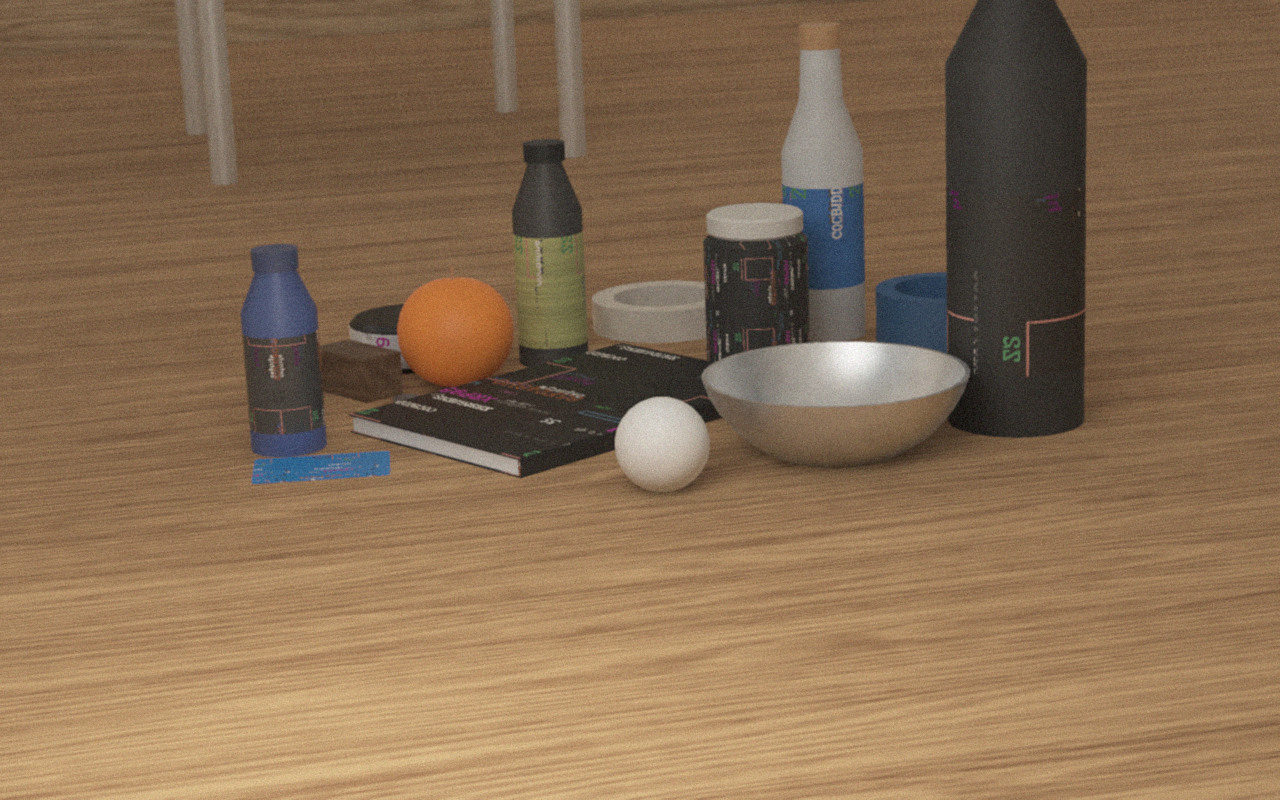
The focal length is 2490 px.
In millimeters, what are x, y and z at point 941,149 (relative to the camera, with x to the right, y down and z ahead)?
(324, -269, 2674)

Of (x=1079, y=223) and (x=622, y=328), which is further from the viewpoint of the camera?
(x=622, y=328)

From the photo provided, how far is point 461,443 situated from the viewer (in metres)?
1.57

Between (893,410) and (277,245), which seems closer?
(893,410)

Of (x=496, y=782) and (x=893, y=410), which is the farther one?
(x=893, y=410)

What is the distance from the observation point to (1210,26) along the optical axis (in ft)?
11.99

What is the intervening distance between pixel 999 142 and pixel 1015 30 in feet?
0.23

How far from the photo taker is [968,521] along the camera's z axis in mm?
1413

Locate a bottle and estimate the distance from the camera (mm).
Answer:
(827, 188), 1814 mm

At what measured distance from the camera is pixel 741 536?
140.3 cm

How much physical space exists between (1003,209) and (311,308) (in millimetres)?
442

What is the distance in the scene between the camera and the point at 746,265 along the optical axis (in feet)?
5.68

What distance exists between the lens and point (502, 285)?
2084 millimetres

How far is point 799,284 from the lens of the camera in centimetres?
174.8

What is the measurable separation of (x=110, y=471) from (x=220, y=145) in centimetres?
109.1

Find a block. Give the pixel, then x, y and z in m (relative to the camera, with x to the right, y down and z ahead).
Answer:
(361, 371), at (-0.192, -0.020, 1.718)

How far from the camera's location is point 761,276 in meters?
1.73

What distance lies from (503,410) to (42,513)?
12.25 inches

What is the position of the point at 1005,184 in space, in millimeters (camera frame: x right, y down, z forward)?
(226, -133, 1536)
